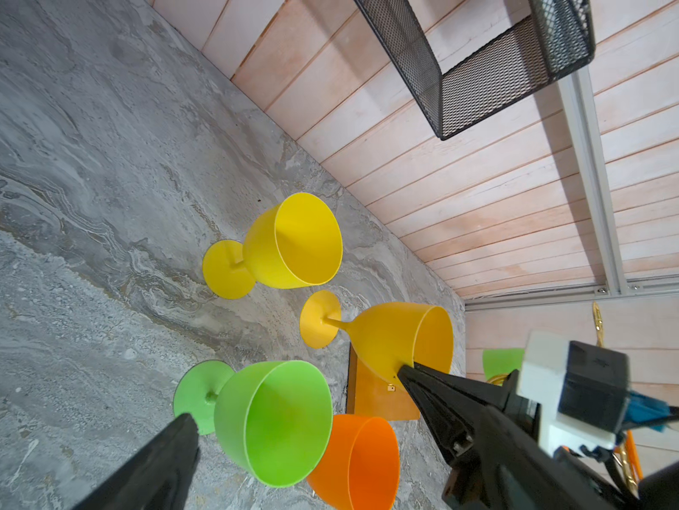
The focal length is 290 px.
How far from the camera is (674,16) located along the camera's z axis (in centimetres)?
33.3

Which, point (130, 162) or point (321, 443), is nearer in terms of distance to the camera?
point (321, 443)

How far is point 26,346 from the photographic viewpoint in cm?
23.5

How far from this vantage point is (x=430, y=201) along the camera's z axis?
62.9 cm

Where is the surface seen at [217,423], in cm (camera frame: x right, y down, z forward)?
(-9.4, 12.2, 21.6)

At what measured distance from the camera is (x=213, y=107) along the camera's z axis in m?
0.410

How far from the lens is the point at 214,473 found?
0.316 metres

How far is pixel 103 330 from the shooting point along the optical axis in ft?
0.896

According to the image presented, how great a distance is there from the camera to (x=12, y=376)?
0.226m

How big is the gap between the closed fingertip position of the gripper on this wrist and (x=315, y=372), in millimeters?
158

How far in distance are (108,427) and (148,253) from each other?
162 mm

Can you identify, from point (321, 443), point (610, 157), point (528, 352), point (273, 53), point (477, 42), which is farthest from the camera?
point (610, 157)

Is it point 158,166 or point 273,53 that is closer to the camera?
point 158,166

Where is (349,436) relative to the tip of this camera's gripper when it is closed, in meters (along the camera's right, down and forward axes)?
(0.011, 0.106, 0.172)

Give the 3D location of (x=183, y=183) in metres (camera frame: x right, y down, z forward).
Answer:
(-0.195, -0.083, 0.358)

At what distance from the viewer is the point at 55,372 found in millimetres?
244

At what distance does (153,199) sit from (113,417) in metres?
0.214

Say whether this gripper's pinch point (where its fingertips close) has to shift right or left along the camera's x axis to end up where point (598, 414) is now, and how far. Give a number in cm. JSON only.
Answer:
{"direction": "right", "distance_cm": 13.3}

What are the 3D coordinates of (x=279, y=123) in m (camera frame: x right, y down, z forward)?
(-0.108, -0.220, 0.518)

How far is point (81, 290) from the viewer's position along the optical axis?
0.267 metres

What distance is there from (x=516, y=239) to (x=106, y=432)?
795 millimetres

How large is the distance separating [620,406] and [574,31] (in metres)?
0.249

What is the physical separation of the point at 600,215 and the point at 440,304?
1.296 feet

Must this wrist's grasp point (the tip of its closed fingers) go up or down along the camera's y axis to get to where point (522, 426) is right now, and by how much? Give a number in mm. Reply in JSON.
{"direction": "down", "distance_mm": 63}

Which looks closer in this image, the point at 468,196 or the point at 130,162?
the point at 130,162

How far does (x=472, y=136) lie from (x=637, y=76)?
0.650ft

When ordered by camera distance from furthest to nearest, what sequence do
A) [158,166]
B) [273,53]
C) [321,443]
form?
[273,53], [158,166], [321,443]
